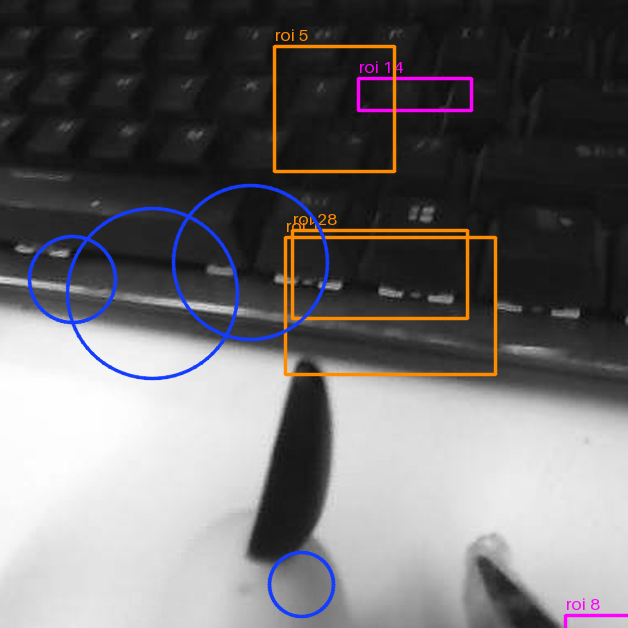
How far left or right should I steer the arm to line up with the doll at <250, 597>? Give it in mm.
The horizontal offset in the image from the tool tip to the doll at <250, 597> is 10mm right.
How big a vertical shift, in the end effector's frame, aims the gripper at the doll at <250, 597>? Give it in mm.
In the gripper's frame, the doll at <250, 597> sits relative to its pointing line, up or down, at 6mm down.
